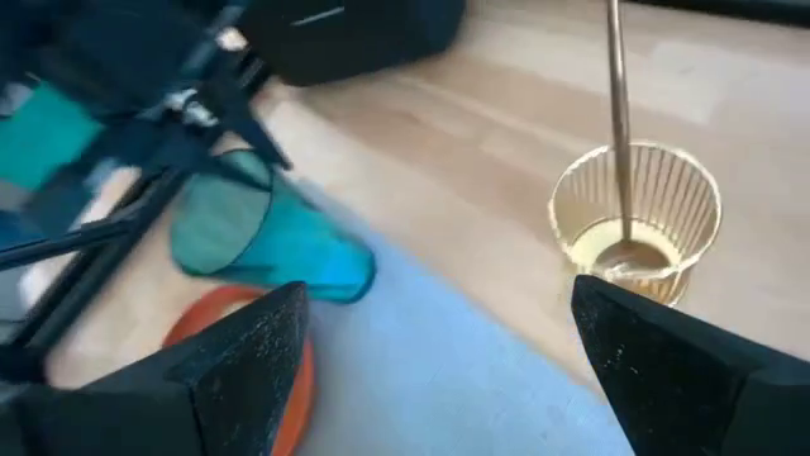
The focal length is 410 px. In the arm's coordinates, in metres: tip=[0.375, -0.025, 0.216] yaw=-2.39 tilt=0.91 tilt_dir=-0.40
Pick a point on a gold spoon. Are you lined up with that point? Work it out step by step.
Gold spoon: at (616, 107)
Going straight down, the gripper lands at: (567, 376)
Gap right in the picture ≈ 0.060 m
Gap up in the picture ≈ 0.110 m
Picture right, in the arm's axes = (cos(yaw), sin(yaw)) = (cos(-2.39), sin(-2.39)) = (-0.731, -0.683)
Picture up, in the arm's axes = (-sin(yaw), cos(yaw)) = (0.683, -0.731)
Move = gap right × picture right + gap up × picture up = 0.060 × (-0.731, -0.683) + 0.110 × (0.683, -0.731) = (0.031, -0.121) m
New position = tip + move = (0.375, -0.025) + (0.031, -0.121) = (0.406, -0.146) m
Length of the move = √(0.031² + (-0.121)²) = 0.125 m
Lined up (within 0.02 m)? 0.125 ≥ 0.02, so no
